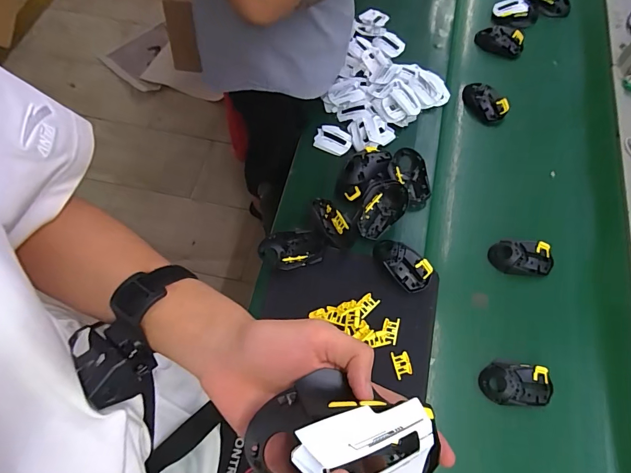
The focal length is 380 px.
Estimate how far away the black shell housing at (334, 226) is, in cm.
73.1
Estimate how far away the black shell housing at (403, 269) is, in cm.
70.0
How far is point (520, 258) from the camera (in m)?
0.702
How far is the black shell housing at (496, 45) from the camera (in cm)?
96.9
